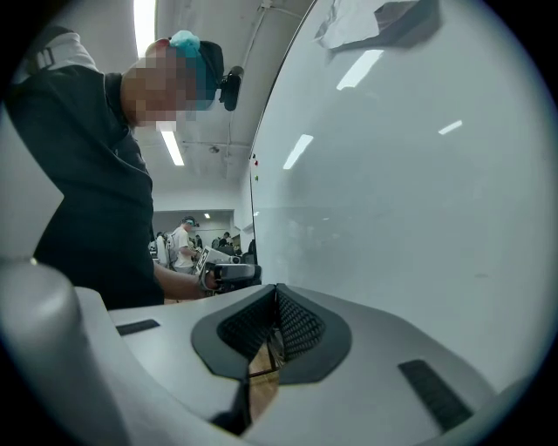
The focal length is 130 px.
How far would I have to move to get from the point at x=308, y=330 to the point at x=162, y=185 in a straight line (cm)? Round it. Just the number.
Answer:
431
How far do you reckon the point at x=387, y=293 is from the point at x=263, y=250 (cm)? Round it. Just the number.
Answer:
57
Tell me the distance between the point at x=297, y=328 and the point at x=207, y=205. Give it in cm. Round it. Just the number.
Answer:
377
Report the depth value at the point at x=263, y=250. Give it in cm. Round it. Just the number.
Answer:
65
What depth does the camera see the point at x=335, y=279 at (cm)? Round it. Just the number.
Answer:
20
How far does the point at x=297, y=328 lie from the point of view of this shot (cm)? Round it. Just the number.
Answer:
7
